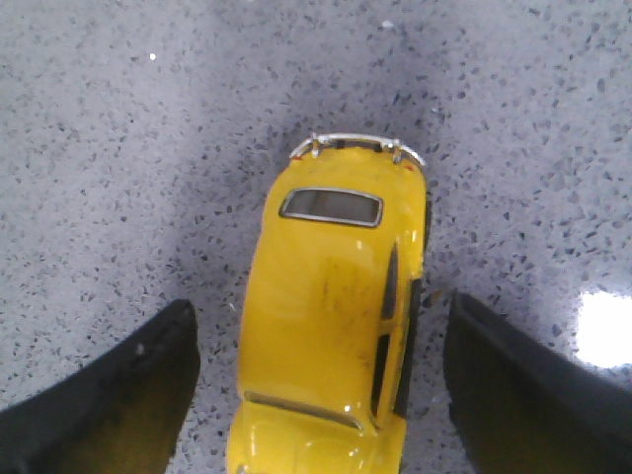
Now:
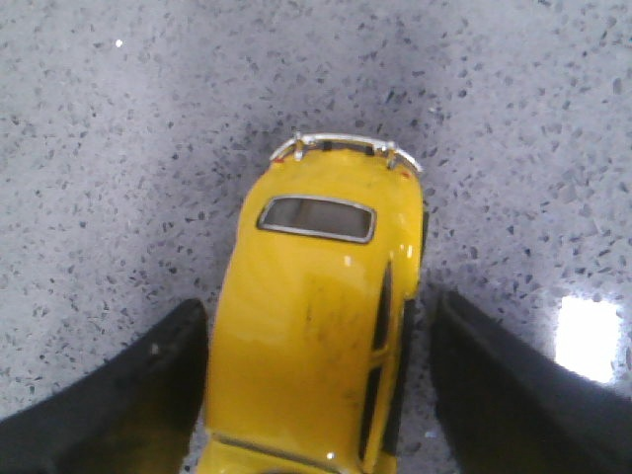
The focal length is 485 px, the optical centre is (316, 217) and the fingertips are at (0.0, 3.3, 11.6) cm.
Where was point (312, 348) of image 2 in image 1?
[328, 316]
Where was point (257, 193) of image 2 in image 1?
[279, 186]
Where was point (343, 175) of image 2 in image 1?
[354, 169]
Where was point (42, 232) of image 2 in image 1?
[88, 226]
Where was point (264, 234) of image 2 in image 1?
[285, 221]
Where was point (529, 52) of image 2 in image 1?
[521, 56]
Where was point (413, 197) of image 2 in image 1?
[417, 188]
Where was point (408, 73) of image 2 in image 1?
[412, 78]
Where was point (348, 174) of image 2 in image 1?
[358, 168]
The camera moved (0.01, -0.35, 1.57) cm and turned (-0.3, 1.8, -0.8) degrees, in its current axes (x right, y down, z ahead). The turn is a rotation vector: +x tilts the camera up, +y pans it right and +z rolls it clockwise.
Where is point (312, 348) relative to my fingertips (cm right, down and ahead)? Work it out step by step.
Same point in image 1: (328, 316)
Lens distortion: small
With the camera's turn undone = (328, 316) rotated by (0.3, -1.8, 0.8) degrees = (311, 313)
Parallax in y = 313 − 348 = -35 px
Pixels from centre = 313 − 217 = 96 px
Depth = (focal length × move down − pixels from centre × move ahead) ÷ parallax = (485 × (-0.35) − 96 × 1.57) ÷ (-35) = (-169.75 − 150.72) ÷ (-35) = -320.47 ÷ (-35) = 9.2 cm
Right of the camera = (x − centre x) × depth ÷ focal length = (312 − 316) × 9.2 ÷ 485 = -0.1 cm
Down from the camera = (y − centre y) × depth ÷ focal length = (348 − 217) × 9.2 ÷ 485 = 2.5 cm
From the fingertips = (right, down, depth) − fingertips = (-0.1, 2.5, 9.2) − (0.0, 3.3, 11.6) = (-0.1, -0.8, -2.4) cm
Is that point where the fingertips would close? maybe
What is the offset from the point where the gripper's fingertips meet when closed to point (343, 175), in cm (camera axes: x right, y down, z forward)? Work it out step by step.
Same point in image 1: (354, 169)
Lens distortion: small
With the camera's turn undone = (354, 169) rotated by (0.3, -1.8, 0.8) degrees = (339, 167)
Parallax in y = 167 − 175 = -8 px, too small to triangulate
Depth by eye ≈ 10.1 cm
Right of the camera = (x − centre x) × depth ÷ focal length = (343 − 316) × 10.1 ÷ 485 = 0.6 cm
Down from the camera = (y − centre y) × depth ÷ focal length = (175 − 217) × 10.1 ÷ 485 = -0.9 cm
From the fingertips = (right, down, depth) − fingertips = (0.6, -0.9, 10.1) − (0.0, 3.3, 11.6) = (0.6, -4.2, -1.5) cm
Is that point where the fingertips would close? no
